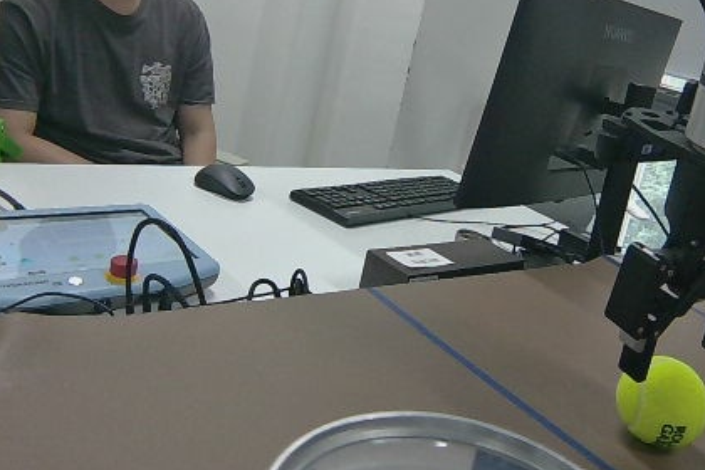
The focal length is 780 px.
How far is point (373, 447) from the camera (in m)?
0.52
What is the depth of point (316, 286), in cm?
100.5
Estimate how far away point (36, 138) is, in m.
1.45
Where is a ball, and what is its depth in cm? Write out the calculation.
Pixel: (662, 408)
Endpoints: (626, 425), (703, 383)
Size in pixels = sqrt((703 - 626)^2 + (425 - 383)^2) = 88 px
Actual size ≈ 6.6 cm
Distance = focal length * actual size / size in pixels = 780 * 6.6 / 88 = 58.5 cm
